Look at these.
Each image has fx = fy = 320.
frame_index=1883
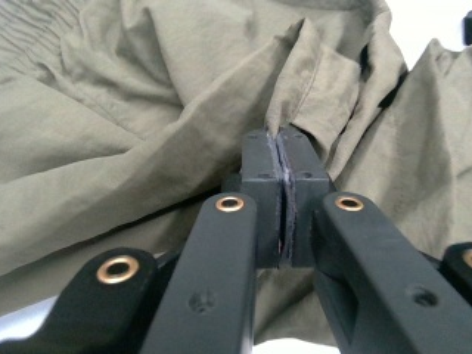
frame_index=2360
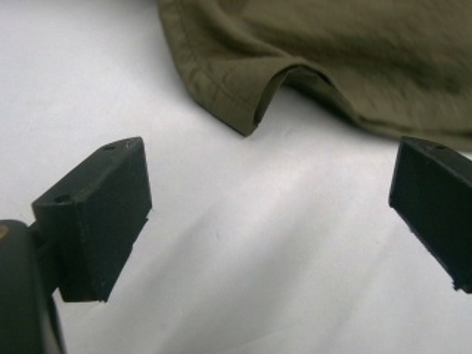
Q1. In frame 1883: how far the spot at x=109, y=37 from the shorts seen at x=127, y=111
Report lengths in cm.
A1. It's about 4.6 centimeters.

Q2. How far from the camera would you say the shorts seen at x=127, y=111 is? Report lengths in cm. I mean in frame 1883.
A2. Depth: 19.5 centimeters.

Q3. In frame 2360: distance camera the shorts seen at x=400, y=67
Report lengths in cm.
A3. I'd estimate 18.4 centimeters.

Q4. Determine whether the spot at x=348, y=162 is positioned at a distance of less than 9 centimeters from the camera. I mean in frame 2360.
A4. no

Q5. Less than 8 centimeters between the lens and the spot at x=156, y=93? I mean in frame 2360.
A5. no

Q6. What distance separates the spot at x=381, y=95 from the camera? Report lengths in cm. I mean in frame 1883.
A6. I'd estimate 14.1 centimeters.

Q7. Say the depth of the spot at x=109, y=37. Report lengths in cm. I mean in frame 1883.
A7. It's roughly 19.7 centimeters from the lens.

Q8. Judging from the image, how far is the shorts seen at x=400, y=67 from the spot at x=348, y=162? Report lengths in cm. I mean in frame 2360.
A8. roughly 7.8 centimeters

